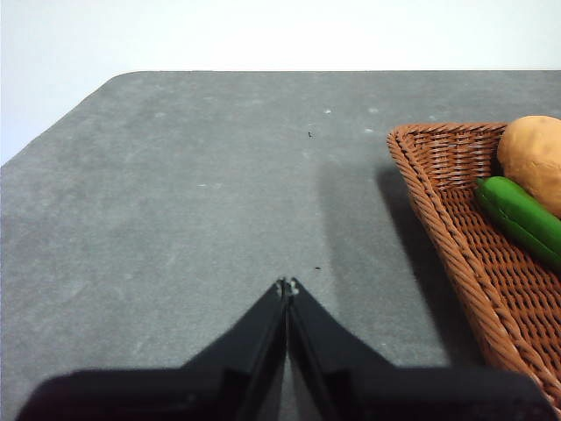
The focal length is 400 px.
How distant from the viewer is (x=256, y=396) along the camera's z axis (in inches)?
3.13

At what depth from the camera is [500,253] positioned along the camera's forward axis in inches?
11.81

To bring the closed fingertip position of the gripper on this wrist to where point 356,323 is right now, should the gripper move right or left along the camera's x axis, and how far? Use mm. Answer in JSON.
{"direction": "right", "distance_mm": 45}

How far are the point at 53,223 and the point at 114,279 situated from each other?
0.10 meters

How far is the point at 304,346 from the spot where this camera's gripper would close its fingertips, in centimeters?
4.2

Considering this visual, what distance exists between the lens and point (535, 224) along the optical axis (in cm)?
28.9

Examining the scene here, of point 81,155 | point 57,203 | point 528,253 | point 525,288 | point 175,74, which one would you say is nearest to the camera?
point 525,288

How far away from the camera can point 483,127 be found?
36.7 cm

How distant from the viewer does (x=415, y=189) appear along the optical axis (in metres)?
0.28

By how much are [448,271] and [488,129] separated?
0.20 meters

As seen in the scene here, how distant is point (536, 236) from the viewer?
0.29 metres

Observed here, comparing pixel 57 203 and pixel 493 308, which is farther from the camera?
pixel 57 203

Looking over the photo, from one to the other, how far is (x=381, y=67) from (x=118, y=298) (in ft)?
2.05

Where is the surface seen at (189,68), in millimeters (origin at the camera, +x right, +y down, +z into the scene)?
(-177, -258, 726)

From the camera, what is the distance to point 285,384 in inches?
8.87

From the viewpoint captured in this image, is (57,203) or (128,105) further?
(128,105)

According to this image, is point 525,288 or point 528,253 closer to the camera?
point 525,288

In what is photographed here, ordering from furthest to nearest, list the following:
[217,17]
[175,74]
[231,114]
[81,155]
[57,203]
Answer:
[175,74]
[217,17]
[231,114]
[81,155]
[57,203]

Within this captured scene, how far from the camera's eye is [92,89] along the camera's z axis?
2.407 feet

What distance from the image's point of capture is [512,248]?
11.96 inches

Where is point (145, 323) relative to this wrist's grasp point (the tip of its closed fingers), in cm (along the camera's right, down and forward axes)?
(-9.2, 4.6, 12.7)

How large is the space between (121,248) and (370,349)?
0.28 m

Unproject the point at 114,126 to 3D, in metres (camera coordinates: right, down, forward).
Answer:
(-0.226, -0.110, 0.523)

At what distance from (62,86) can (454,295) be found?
74.7 cm

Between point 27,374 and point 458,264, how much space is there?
0.25 meters

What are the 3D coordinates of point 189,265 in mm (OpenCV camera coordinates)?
(-74, 42, 304)

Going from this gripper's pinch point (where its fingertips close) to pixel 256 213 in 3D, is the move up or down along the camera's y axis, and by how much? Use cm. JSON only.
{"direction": "up", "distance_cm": 2.5}
